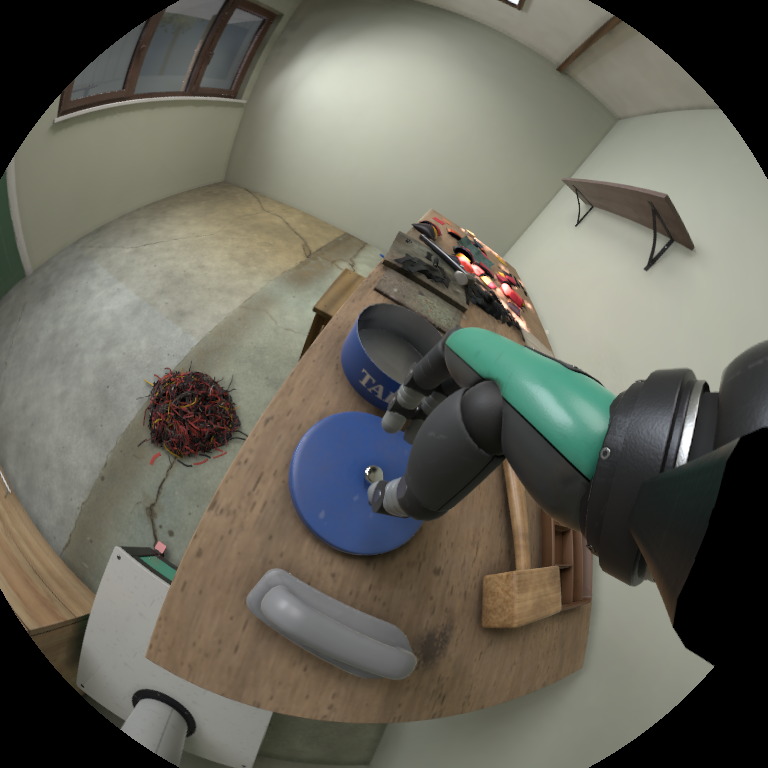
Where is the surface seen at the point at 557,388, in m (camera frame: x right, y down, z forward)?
(0.054, 0.001, 0.070)

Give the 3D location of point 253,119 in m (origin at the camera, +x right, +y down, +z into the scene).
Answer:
(-1.279, -2.593, 1.382)

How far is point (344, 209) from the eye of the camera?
203.0cm

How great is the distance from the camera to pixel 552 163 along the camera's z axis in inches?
48.97

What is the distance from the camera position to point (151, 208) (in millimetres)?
1205

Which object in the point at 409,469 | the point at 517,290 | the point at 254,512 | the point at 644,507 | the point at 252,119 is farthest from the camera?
the point at 252,119

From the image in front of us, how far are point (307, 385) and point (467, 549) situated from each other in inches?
11.38

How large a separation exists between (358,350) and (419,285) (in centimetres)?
35.7

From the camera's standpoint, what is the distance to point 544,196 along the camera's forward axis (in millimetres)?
1475

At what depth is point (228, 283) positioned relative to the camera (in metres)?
1.20

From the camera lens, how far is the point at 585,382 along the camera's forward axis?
6.9cm

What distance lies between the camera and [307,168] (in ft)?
5.82

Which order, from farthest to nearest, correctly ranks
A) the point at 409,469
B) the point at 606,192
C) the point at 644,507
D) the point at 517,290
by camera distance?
the point at 517,290
the point at 606,192
the point at 409,469
the point at 644,507

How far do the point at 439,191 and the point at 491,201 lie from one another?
1.445 ft

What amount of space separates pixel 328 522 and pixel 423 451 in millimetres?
161

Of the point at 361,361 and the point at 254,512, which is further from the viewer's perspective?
the point at 361,361

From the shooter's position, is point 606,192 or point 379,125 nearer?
point 606,192

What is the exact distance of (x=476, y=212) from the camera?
177.8 cm

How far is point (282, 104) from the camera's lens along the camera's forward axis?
127.6 centimetres

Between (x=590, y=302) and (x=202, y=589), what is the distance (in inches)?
51.41

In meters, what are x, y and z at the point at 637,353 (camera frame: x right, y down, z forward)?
(0.764, -0.092, 0.523)

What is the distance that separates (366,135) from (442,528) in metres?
2.56

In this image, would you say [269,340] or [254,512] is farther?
[269,340]
